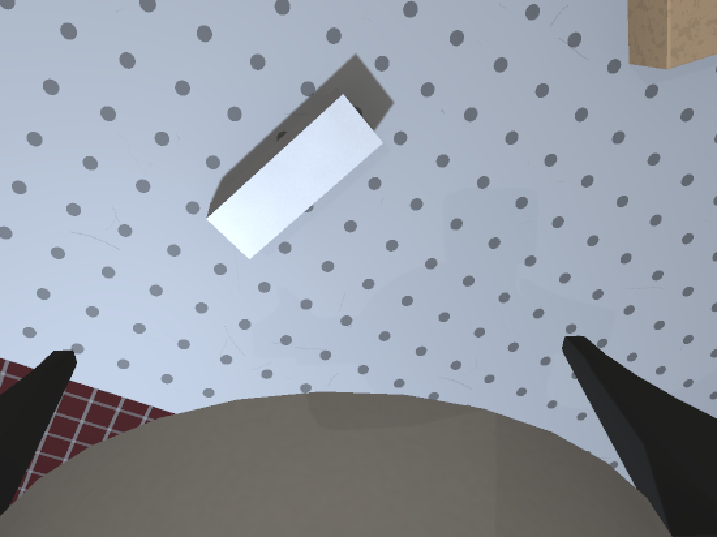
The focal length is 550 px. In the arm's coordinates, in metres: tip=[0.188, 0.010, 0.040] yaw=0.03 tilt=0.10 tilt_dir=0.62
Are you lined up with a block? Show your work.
Block: pixel (293, 174)
Going straight down, the gripper lands at: (291, 192)
Offset right in the image: about 0.001 m
Offset up in the image: about 0.007 m
Image right, in the arm's axes = (cos(yaw), sin(yaw)) = (cos(0.03), sin(0.03)) = (1.000, 0.030)
Image up, in the arm's axes = (-sin(yaw), cos(yaw)) = (-0.030, 1.000)
Move = offset right * image right + offset up * image up = 0.001 * (1.000, 0.030) + 0.007 * (-0.030, 1.000) = (0.001, 0.007) m
New position = tip + move = (0.188, 0.010) + (0.001, 0.007) = (0.189, 0.017) m
Distance to move = sqrt(0.001^2 + 0.007^2) = 0.007 m
Lined up (within 0.02 m)? 0.007 < 0.02, so yes
